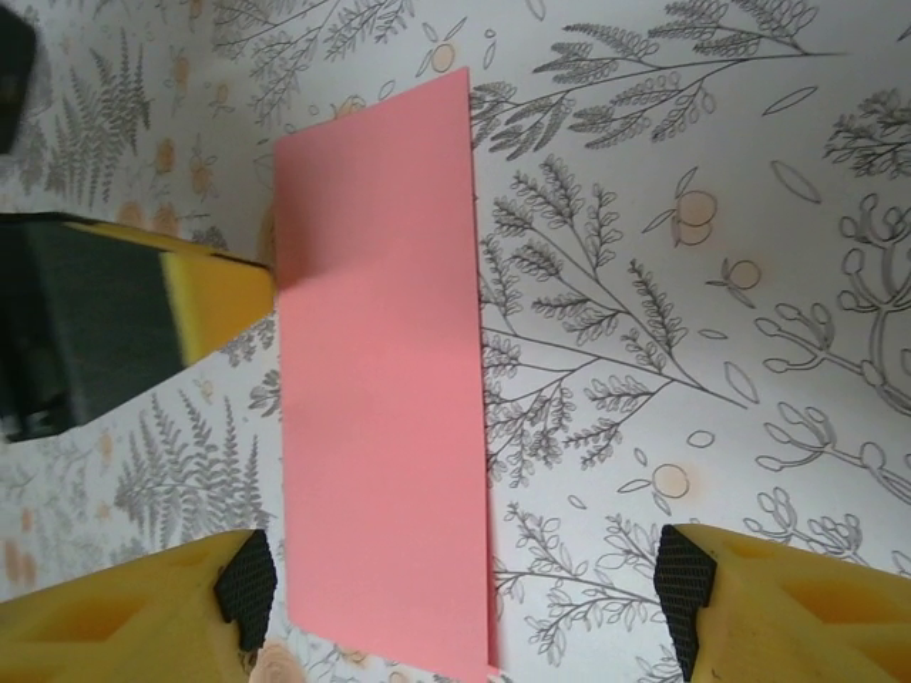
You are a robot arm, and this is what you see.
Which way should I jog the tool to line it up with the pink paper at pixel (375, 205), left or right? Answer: My answer: left.
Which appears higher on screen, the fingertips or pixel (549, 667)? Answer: In the shot, the fingertips appear higher than pixel (549, 667).
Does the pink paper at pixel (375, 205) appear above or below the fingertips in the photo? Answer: The pink paper at pixel (375, 205) appears above the fingertips in the photo.
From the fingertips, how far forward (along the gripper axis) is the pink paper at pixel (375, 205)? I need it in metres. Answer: Something like 0.135 metres.
